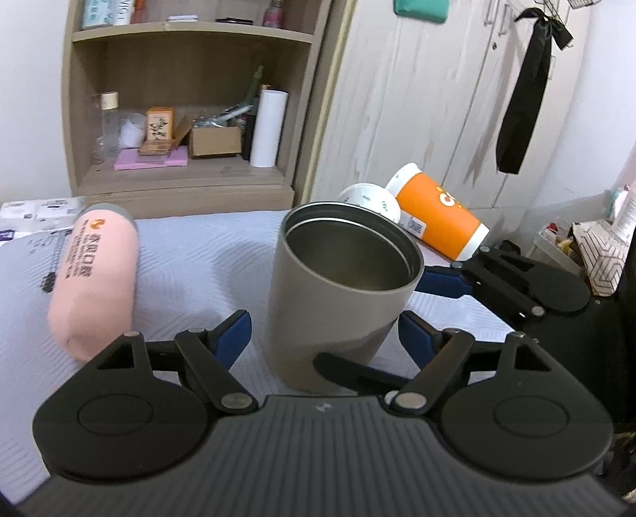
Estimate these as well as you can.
Guess how far the surface at 459,63 is from the lens. Give it in centimetres. A rough figure will do. Just the number. Answer: 53
At what distance from the camera does the surface at 257,162 appear (centimetres)? A rough figure will do. Just the number. Answer: 65
How much extra distance from the camera does the surface at 423,228 have compared with the taupe steel-lined tumbler at pixel 334,302 (centimetres)? A rough figure will do. Just the number. Answer: 23
Which sits further from the lens, the surface at 154,278 or the surface at 157,471? Answer: surface at 154,278
Give me the depth of the surface at 120,96. Give it in centimetres. A rough figure will do. Just the number. Answer: 57
What's the distance to the surface at 195,71 from the camera position (centimetres)? A rough figure will do. Just the number. Answer: 63
need distance the taupe steel-lined tumbler at pixel 334,302 to the surface at 157,471
Give it in centimetres. A rough figure will do. Just the number. Answer: 9
I'm wondering how far the surface at 257,162 is from the surface at 120,96. Give it in centimetres. A rough figure will do. Just the number. Answer: 44
